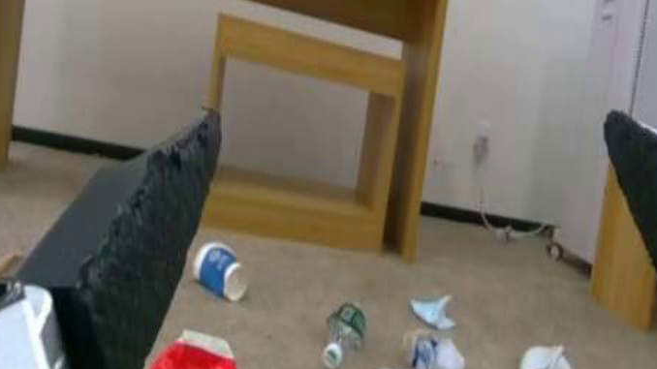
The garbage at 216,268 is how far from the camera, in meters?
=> 1.047
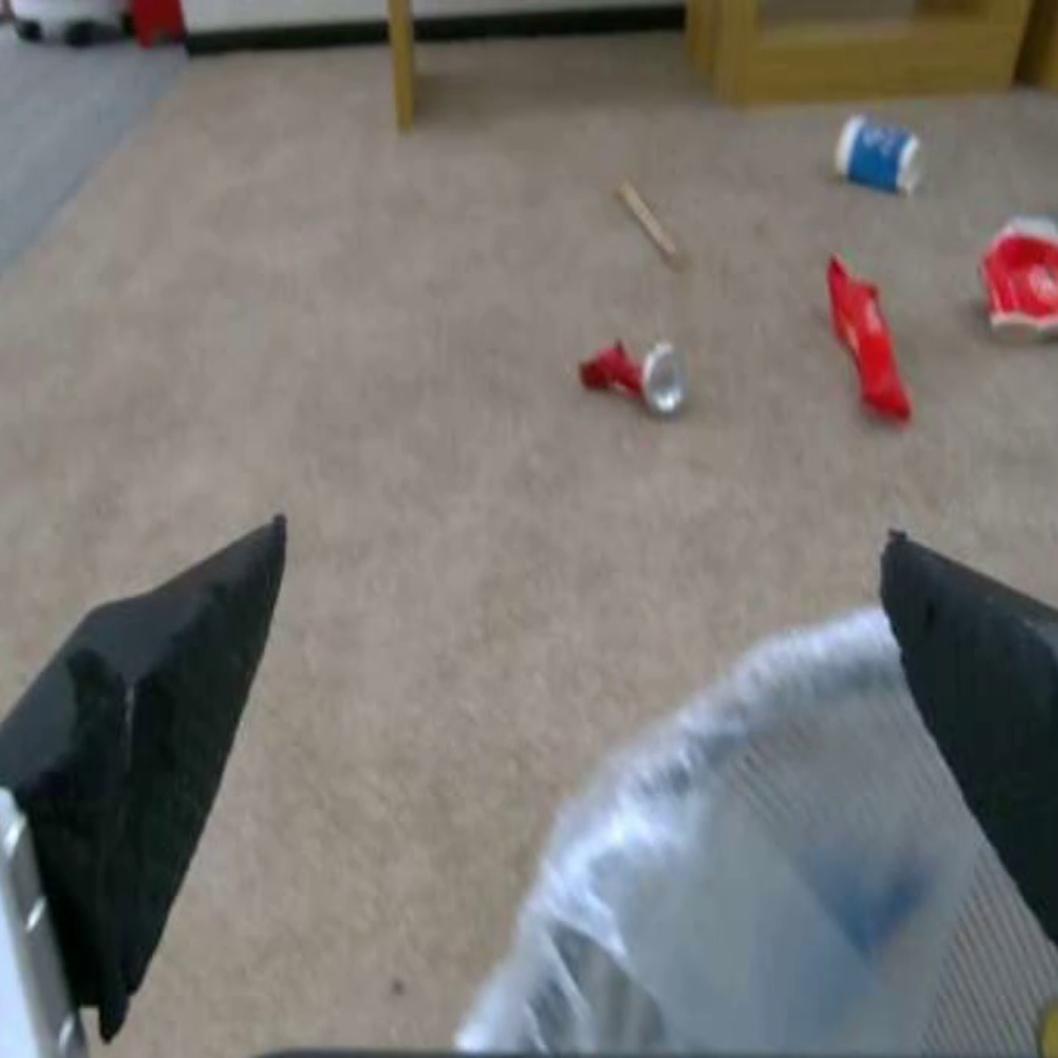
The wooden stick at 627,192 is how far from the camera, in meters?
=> 1.206
